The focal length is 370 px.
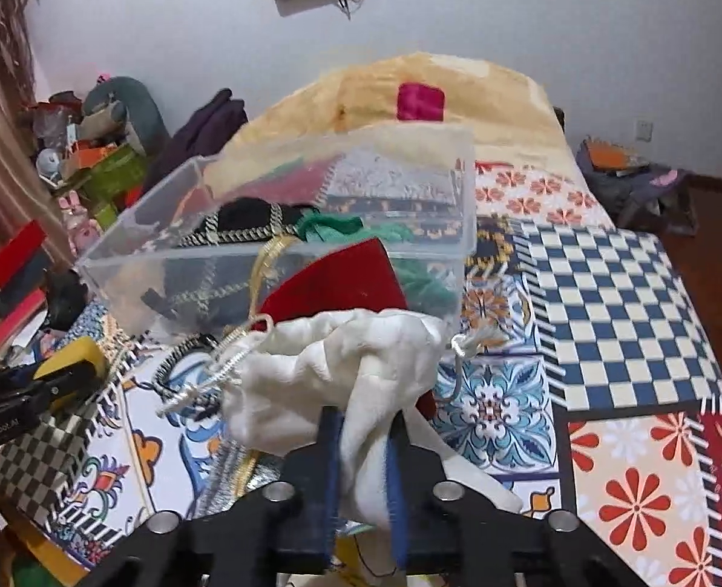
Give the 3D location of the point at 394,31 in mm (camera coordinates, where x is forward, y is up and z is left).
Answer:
(1166, 1000, -129)

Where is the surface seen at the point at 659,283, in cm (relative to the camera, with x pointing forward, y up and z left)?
(20.3, 1.3, -21.0)

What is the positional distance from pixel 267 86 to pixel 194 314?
4.971 feet

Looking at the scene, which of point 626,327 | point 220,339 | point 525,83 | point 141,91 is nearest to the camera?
point 626,327

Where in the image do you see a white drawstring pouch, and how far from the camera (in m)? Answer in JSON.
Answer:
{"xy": [344, 370], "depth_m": 0.105}

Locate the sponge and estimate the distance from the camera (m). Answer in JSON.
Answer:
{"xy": [71, 358], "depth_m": 0.206}

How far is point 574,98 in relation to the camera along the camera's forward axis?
3.846ft

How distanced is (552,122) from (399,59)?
1.060ft

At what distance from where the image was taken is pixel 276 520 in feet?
0.213

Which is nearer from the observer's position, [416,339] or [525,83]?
[416,339]

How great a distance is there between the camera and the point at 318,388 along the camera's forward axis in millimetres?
108

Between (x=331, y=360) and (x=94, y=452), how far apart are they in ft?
0.633

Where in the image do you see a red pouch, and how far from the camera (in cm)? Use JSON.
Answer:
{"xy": [344, 285], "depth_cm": 14.4}

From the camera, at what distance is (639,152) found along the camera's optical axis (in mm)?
1217

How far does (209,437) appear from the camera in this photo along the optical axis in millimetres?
177

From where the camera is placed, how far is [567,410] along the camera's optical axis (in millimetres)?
156

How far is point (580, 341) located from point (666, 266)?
12.3cm

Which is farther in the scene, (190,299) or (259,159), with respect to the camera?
(259,159)

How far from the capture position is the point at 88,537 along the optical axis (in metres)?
0.132

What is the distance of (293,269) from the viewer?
0.543 ft
